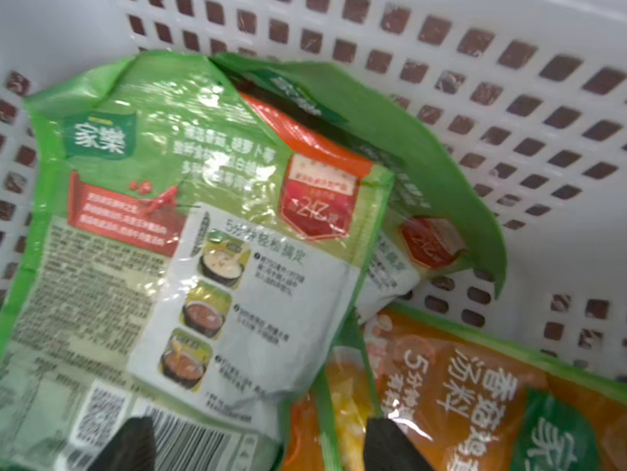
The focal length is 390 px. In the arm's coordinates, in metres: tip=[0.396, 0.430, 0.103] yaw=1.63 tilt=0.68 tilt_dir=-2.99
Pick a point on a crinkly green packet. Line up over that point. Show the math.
Crinkly green packet: at (206, 225)
Spot straight below the gripper: (264, 411)
Offset right in the image ≈ -0.021 m
Offset up in the image ≈ 0.056 m
Image right, in the arm's axes = (cos(yaw), sin(yaw)) = (cos(1.63), sin(1.63)) = (-0.059, 0.998)
Image up, in the arm's axes = (-sin(yaw), cos(yaw)) = (-0.998, -0.059)
Move = offset right · image right + offset up · image up = -0.021 · (-0.059, 0.998) + 0.056 · (-0.998, -0.059) = (-0.055, -0.024) m
Goal = tip + move = (0.396, 0.430) + (-0.055, -0.024) = (0.341, 0.406) m
Distance to move = √((-0.055)² + (-0.024)²) = 0.060 m
Lined up before the move (within 0.02 m)? 0.060 ≥ 0.02, so no
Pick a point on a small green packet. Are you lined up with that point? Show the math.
Small green packet: at (439, 234)
Spot straight below the gripper: (264, 411)
Offset right in the image ≈ 0.067 m
Offset up in the image ≈ 0.057 m
Image right, in the arm's axes = (cos(yaw), sin(yaw)) = (cos(1.63), sin(1.63)) = (-0.059, 0.998)
Image up, in the arm's axes = (-sin(yaw), cos(yaw)) = (-0.998, -0.059)
Move = offset right · image right + offset up · image up = 0.067 · (-0.059, 0.998) + 0.057 · (-0.998, -0.059) = (-0.061, 0.064) m
Goal = tip + move = (0.396, 0.430) + (-0.061, 0.064) = (0.335, 0.494) m
Distance to move = √((-0.061)² + 0.064²) = 0.088 m
Lined up (within 0.02 m)? 0.088 ≥ 0.02, so no
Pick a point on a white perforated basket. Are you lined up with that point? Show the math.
White perforated basket: at (603, 70)
Spot straight below the gripper: (264, 411)
Offset right in the image ≈ 0.083 m
Offset up in the image ≈ 0.082 m
Image right, in the arm's axes = (cos(yaw), sin(yaw)) = (cos(1.63), sin(1.63)) = (-0.059, 0.998)
Image up, in the arm's axes = (-sin(yaw), cos(yaw)) = (-0.998, -0.059)
Move = offset right · image right + offset up · image up = 0.083 · (-0.059, 0.998) + 0.082 · (-0.998, -0.059) = (-0.087, 0.078) m
Goal = tip + move = (0.396, 0.430) + (-0.087, 0.078) = (0.309, 0.508) m
Distance to move = √((-0.087)² + 0.078²) = 0.117 m
Lined up (within 0.02 m)? 0.117 ≥ 0.02, so no
